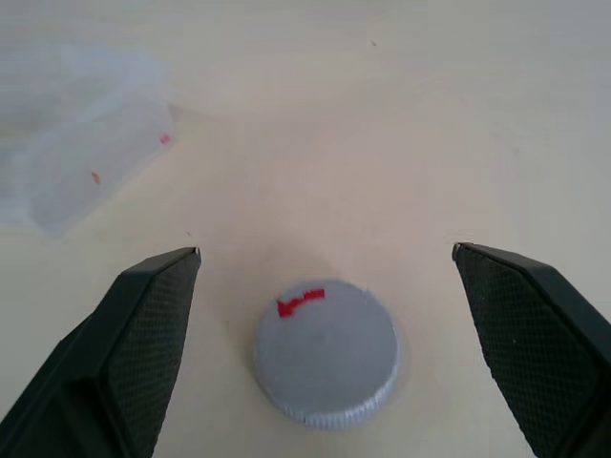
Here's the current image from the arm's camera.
How far is the silver lid @ (x=326, y=365) from where the picture was taken, in centimeters?
12.9cm
How much is the distance from the silver lid @ (x=326, y=365) to the surface at (x=160, y=351), in centimeters?
7.0cm
Can you tell if the surface at (x=305, y=340) is more than 7cm away from the camera? Reply YES or NO.
YES
Distance of the surface at (x=262, y=421) from the lens, in centimeters?
12.0cm
What's the distance to the surface at (x=360, y=400) from the camera position, in centimeters?
12.1cm
Distance from the surface at (x=319, y=350) to the surface at (x=318, y=383), in centimeters?
1.1cm
Quick one: depth of the surface at (x=319, y=350), in centimeters?
13.2cm
